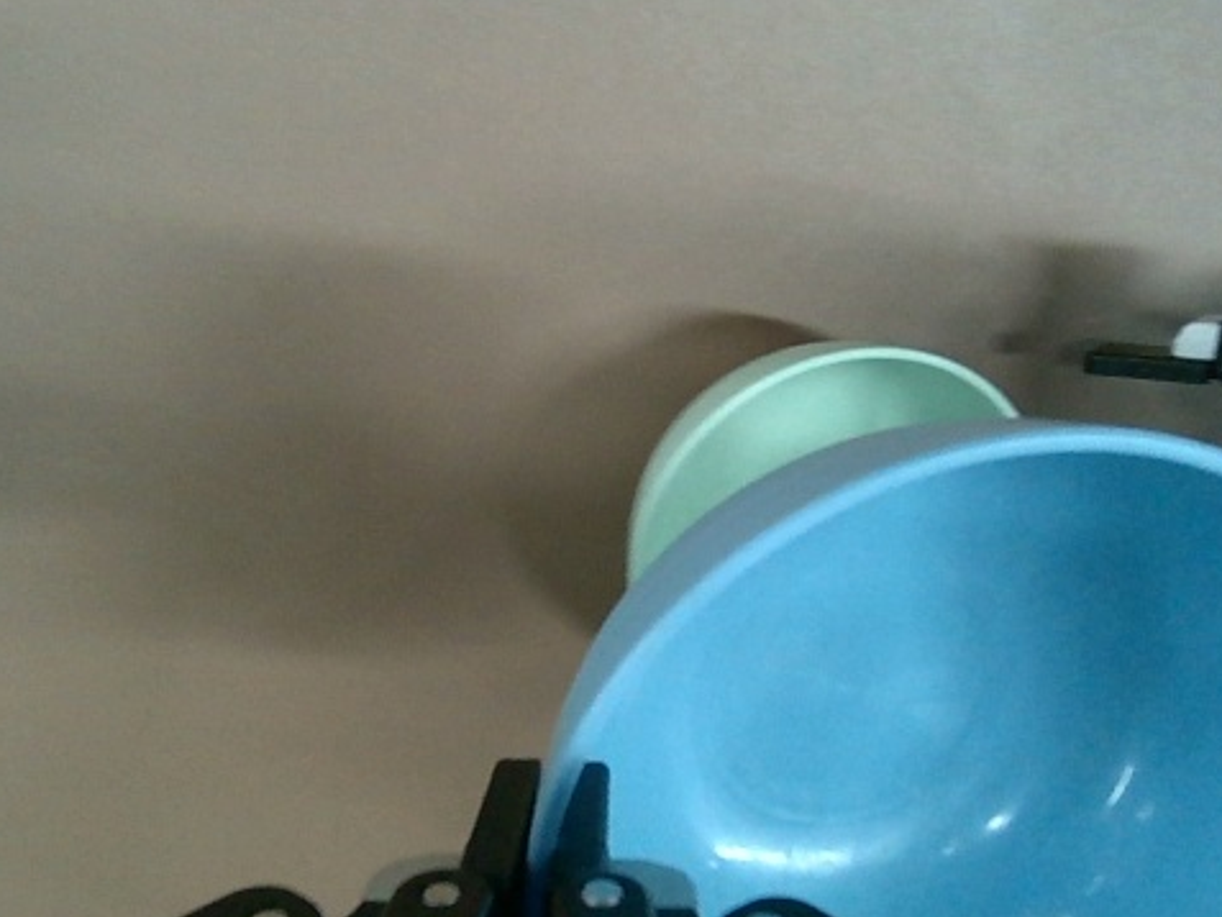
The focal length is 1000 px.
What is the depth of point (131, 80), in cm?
26.5
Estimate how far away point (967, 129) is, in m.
0.315
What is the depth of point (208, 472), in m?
0.313
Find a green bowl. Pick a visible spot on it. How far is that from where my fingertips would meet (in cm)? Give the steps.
Where the fingertips would meet: at (547, 855), depth ≈ 16.4 cm
Green bowl: at (795, 405), depth ≈ 32.7 cm
Ahead = object depth - fingertip depth = 32.7 - 16.4 = 16.3 cm
Right of the fingertips ≈ 7.1 cm
Down from the fingertips ≈ -8.6 cm
Total distance = √(ahead² + right² + down²) = √(16.3² + 7.1² + (-8.6)²) = 19.7 cm
